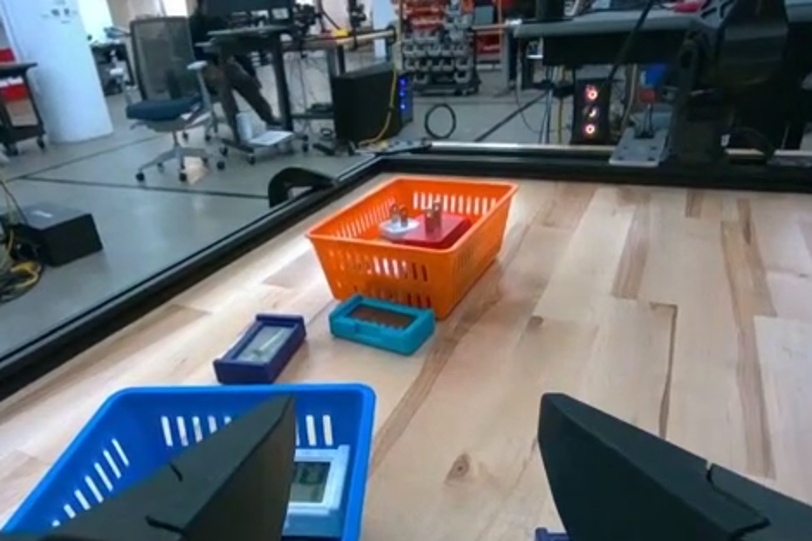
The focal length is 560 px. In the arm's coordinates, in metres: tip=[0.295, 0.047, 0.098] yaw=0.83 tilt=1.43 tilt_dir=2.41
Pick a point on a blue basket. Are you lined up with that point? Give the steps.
Blue basket: at (132, 438)
Spot straight below the gripper: below the picture
Error right in the picture ≈ -0.117 m
Error up in the picture ≈ 0.097 m
Picture right, in the arm's axes = (cos(yaw), sin(yaw)) = (cos(0.83), sin(0.83)) = (0.675, 0.738)
Picture up, in the arm's axes = (-sin(yaw), cos(yaw)) = (-0.738, 0.675)
Move = error right * picture right + error up * picture up = -0.117 * (0.675, 0.738) + 0.097 * (-0.738, 0.675) = (-0.151, -0.021) m
Target = tip + move = (0.295, 0.047) + (-0.151, -0.021) = (0.144, 0.026) m
Distance to move = sqrt((-0.151)^2 + (-0.021)^2) = 0.152 m
Lined up (within 0.02 m)? 0.152 >= 0.02, so no
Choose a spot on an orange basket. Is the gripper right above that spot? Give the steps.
Orange basket: at (417, 277)
Spot straight below the gripper: below the picture
Error right in the picture ≈ 0.015 m
Error up in the picture ≈ 0.255 m
Picture right, in the arm's axes = (cos(yaw), sin(yaw)) = (cos(0.83), sin(0.83)) = (0.675, 0.738)
Picture up, in the arm's axes = (-sin(yaw), cos(yaw)) = (-0.738, 0.675)
Move = error right * picture right + error up * picture up = 0.015 * (0.675, 0.738) + 0.255 * (-0.738, 0.675) = (-0.178, 0.183) m
Target = tip + move = (0.295, 0.047) + (-0.178, 0.183) = (0.117, 0.230) m
Distance to move = sqrt((-0.178)^2 + 0.183^2) = 0.255 m
Lined up (within 0.02 m)? 0.255 >= 0.02, so no
